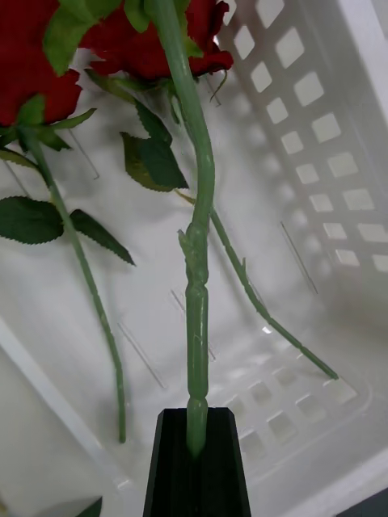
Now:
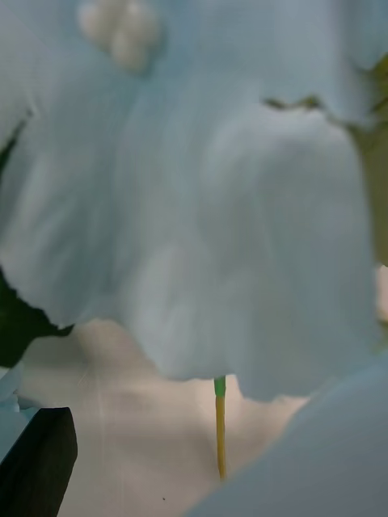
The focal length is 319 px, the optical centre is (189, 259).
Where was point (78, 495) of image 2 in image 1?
out of view
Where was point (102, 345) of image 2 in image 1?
out of view
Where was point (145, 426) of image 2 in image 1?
out of view
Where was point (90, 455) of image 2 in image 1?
out of view
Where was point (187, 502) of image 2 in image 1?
out of view
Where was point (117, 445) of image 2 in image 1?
out of view
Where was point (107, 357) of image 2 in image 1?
out of view
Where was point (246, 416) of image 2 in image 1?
out of view
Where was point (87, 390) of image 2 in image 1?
out of view
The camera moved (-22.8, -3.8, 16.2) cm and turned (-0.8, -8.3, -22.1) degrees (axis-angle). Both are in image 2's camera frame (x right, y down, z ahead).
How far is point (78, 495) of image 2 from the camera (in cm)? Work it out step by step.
Same point in image 1: out of view, so can't triangulate
Estimated depth ≈ 13.9 cm
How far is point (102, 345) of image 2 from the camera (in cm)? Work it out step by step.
Same point in image 1: out of view, so can't triangulate
Estimated depth ≈ 12.4 cm
